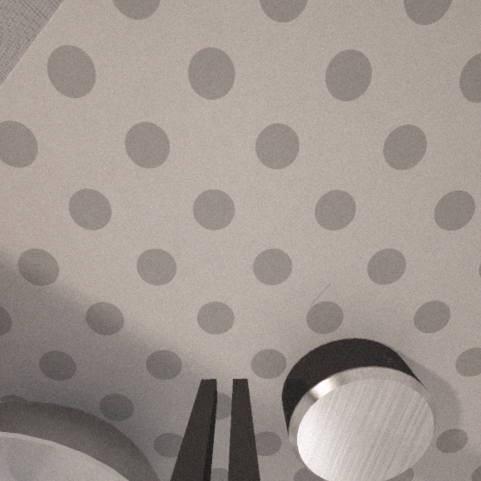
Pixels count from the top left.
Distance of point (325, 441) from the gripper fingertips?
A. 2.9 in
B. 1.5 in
A
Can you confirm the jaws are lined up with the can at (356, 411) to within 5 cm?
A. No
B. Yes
A
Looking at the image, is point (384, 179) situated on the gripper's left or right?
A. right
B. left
A
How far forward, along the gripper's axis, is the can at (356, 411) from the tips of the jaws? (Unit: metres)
0.012 m
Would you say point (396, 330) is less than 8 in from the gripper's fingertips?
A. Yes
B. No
A
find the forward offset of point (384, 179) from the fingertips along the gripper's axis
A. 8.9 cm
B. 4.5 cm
B
